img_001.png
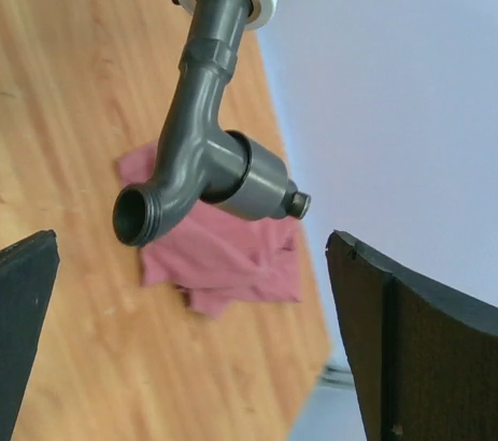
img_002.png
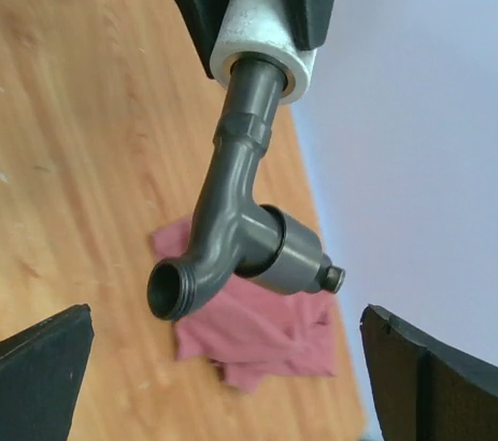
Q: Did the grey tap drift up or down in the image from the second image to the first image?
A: up
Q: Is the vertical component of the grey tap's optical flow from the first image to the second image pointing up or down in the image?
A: down
